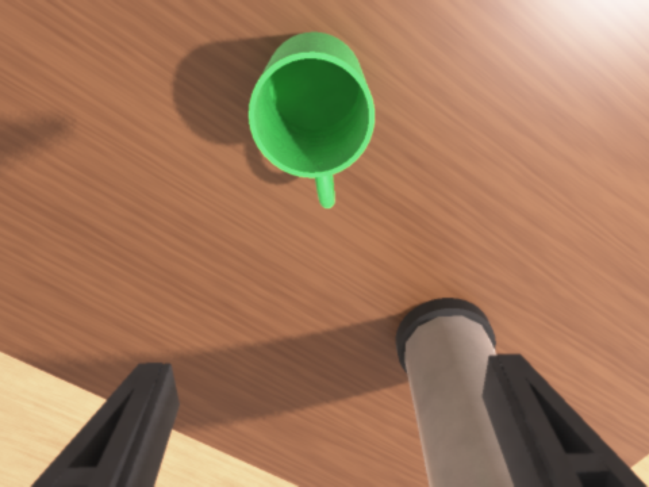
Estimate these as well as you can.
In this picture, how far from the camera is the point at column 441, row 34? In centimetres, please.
37.8
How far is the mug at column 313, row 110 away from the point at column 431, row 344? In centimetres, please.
21.2
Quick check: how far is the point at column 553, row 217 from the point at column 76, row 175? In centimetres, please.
39.0
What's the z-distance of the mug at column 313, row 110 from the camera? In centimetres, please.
39.9
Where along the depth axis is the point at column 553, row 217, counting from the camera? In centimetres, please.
44.4
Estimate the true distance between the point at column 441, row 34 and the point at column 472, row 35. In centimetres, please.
2.2
